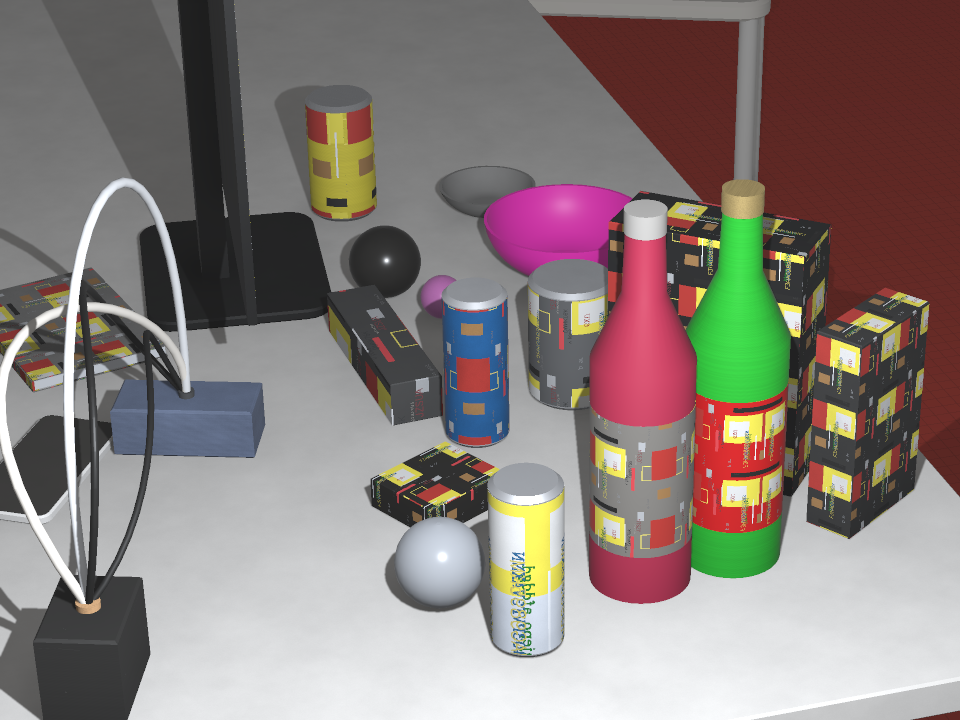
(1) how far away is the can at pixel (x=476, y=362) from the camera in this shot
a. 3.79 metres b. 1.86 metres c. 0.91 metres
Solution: b
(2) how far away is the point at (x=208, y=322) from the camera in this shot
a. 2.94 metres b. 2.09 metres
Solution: b
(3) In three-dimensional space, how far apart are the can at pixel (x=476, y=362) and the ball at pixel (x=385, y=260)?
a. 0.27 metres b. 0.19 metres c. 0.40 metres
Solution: a
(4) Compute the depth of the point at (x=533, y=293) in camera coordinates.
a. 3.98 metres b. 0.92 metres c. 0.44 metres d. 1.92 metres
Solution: d
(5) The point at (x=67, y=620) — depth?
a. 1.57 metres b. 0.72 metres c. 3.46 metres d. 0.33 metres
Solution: a
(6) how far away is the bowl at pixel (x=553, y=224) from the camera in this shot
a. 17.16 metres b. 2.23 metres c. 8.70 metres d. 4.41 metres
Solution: b
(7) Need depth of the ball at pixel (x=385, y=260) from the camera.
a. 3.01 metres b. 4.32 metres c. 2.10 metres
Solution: c
